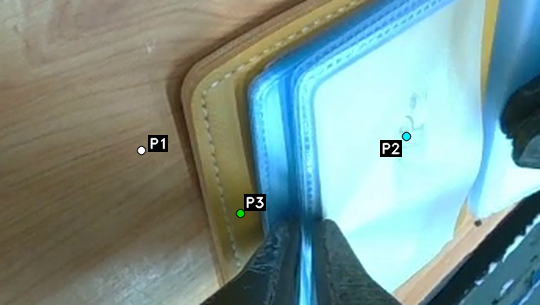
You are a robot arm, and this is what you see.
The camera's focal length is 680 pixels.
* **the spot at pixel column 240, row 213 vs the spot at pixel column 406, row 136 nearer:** the spot at pixel column 240, row 213
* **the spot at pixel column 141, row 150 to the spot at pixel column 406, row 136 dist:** 6.5 cm
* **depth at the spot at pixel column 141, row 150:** 11.5 cm
